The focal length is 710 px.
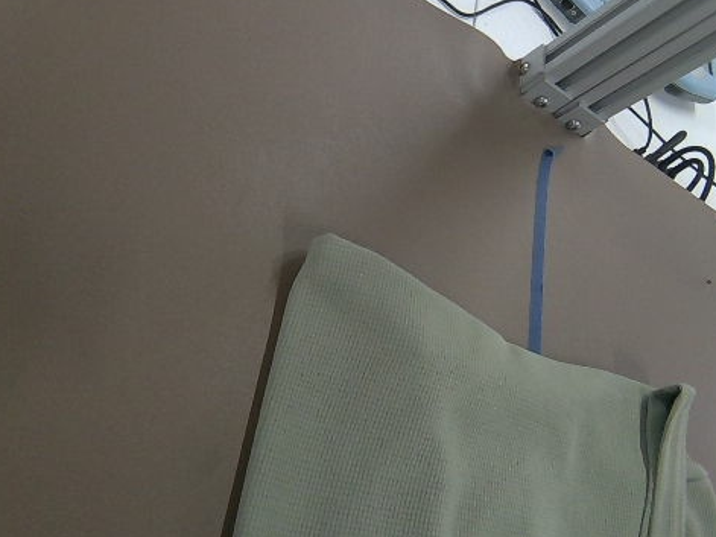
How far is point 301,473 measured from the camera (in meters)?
0.30

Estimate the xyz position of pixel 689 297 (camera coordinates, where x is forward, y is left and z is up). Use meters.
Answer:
(0.521, -0.246, -0.021)

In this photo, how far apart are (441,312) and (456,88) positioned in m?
0.16

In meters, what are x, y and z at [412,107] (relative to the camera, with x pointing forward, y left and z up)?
(0.411, -0.032, 0.095)

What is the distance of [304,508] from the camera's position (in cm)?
29.3

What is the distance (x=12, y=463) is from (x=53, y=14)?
0.18 meters

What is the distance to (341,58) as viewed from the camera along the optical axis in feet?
1.28

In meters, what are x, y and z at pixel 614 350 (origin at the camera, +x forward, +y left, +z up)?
(0.450, -0.164, -0.052)

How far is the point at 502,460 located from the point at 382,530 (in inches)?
3.31

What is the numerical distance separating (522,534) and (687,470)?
0.528 feet

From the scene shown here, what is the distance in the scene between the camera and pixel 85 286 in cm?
27.2

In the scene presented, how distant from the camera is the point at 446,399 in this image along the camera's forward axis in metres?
0.35

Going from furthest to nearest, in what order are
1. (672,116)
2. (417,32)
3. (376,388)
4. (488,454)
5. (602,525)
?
(672,116)
(417,32)
(602,525)
(488,454)
(376,388)

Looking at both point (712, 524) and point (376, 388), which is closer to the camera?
point (376, 388)

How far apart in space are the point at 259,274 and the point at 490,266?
150 millimetres

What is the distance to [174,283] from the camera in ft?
0.96

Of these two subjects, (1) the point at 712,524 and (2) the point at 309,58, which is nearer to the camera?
(2) the point at 309,58

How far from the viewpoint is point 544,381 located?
0.40 metres

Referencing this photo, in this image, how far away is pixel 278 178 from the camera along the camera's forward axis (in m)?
0.34

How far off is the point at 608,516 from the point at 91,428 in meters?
0.28

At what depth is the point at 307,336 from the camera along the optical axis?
12.56 inches

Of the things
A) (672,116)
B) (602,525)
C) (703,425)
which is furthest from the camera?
(672,116)

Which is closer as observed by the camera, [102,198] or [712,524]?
[102,198]
